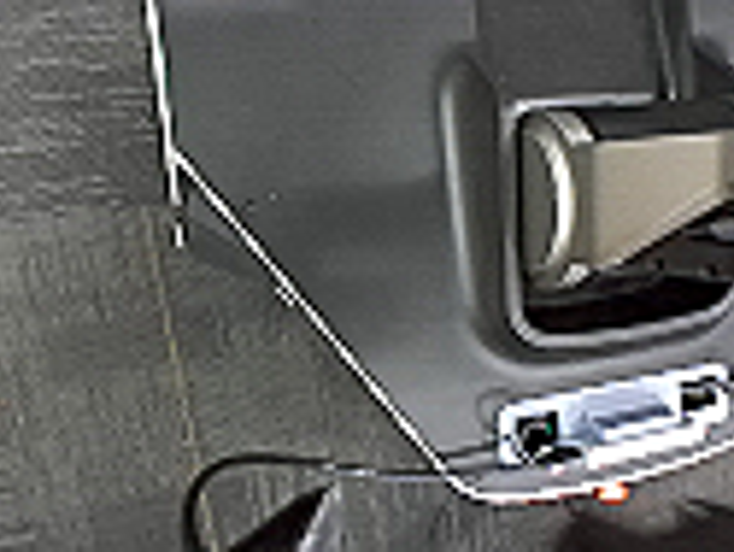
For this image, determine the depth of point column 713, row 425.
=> 44.6 centimetres
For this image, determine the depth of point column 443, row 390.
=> 39.3 centimetres
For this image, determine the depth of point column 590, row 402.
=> 41.7 centimetres
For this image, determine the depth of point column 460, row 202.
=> 39.1 centimetres
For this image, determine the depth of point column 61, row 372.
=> 65.7 centimetres
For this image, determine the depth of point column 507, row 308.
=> 38.2 centimetres
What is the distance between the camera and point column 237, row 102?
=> 36.4 centimetres
